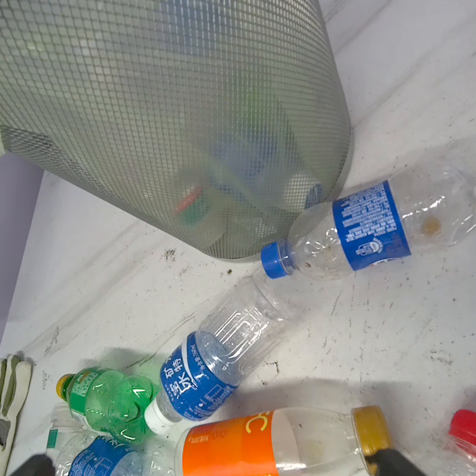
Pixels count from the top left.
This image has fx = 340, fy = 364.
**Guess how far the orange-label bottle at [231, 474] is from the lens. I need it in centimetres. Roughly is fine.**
25

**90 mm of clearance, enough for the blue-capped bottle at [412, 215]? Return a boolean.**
true

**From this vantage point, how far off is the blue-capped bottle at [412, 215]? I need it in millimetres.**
231

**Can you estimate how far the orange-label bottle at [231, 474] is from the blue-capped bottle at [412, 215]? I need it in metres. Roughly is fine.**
0.21

